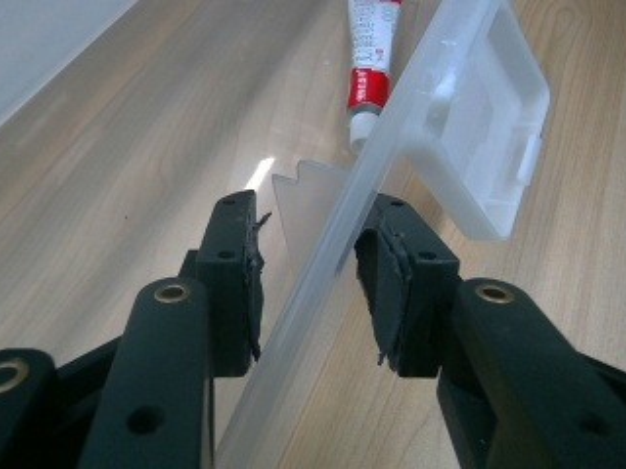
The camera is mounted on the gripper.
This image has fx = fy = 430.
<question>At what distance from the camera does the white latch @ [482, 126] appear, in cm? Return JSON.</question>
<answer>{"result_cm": 13.8}</answer>
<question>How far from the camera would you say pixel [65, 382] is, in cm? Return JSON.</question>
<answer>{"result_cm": 5.9}</answer>
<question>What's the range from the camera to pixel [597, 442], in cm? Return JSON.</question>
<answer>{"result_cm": 4.8}</answer>
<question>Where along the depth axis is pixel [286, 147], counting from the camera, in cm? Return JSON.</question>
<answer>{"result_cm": 21.9}</answer>
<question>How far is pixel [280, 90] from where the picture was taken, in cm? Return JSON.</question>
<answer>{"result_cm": 23.9}</answer>
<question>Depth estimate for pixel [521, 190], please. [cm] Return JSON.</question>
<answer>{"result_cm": 14.1}</answer>
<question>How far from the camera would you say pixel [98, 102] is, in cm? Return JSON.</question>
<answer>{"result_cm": 24.1}</answer>
